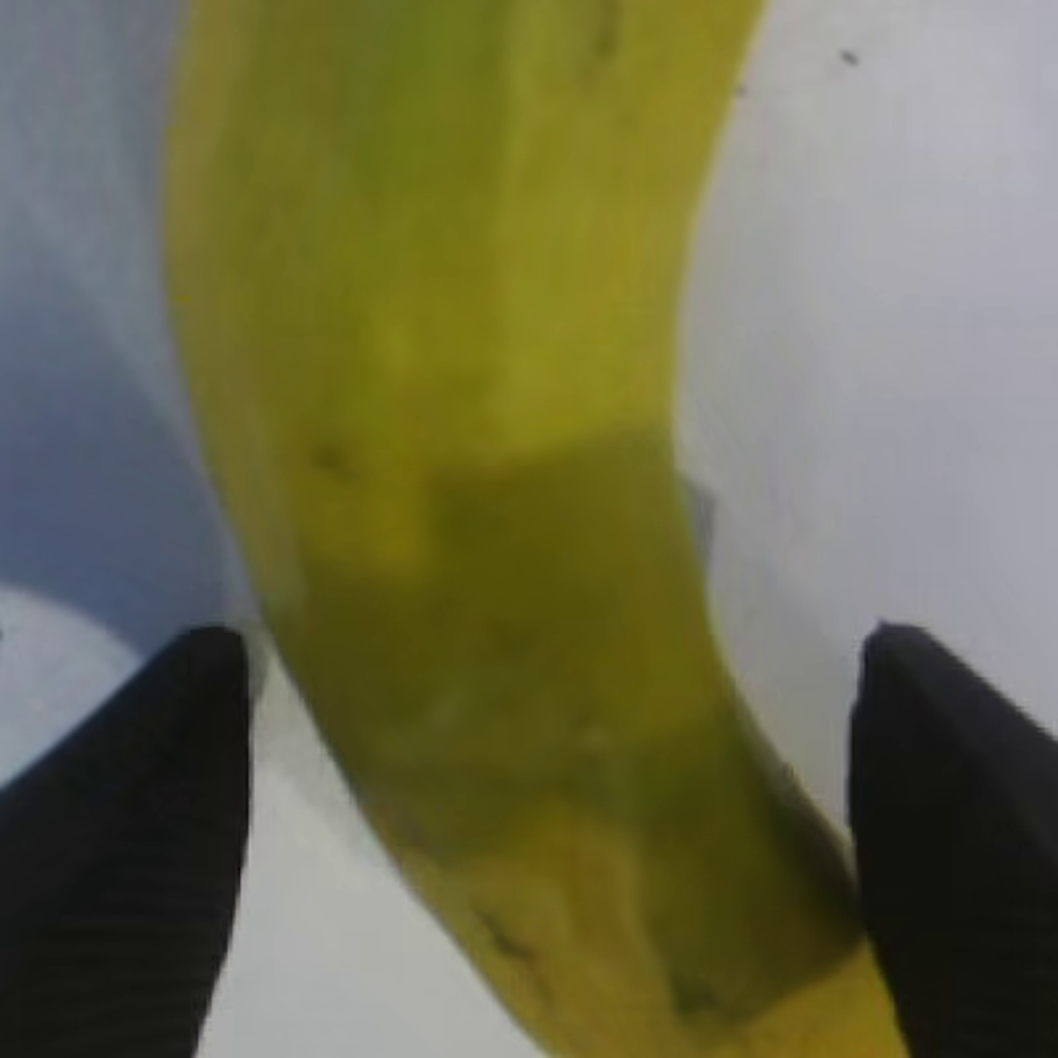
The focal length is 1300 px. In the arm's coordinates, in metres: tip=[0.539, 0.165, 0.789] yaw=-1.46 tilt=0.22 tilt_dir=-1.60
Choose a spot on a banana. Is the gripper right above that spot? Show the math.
Banana: at (477, 395)
Where the gripper would land: (555, 722)
Gap right in the picture ≈ -0.011 m
Gap up in the picture ≈ 0.045 m
Picture right, in the arm's axes = (cos(yaw), sin(yaw)) = (cos(-1.46), sin(-1.46)) = (0.111, -0.994)
Picture up, in the arm's axes = (-sin(yaw), cos(yaw)) = (0.994, 0.111)
Move = gap right × picture right + gap up × picture up = -0.011 × (0.111, -0.994) + 0.045 × (0.994, 0.111) = (0.044, 0.016) m
New position = tip + move = (0.539, 0.165) + (0.044, 0.016) = (0.583, 0.181) m
Length of the move = √(0.044² + 0.016²) = 0.047 m
Lined up (within 0.02 m)? 0.047 ≥ 0.02, so no
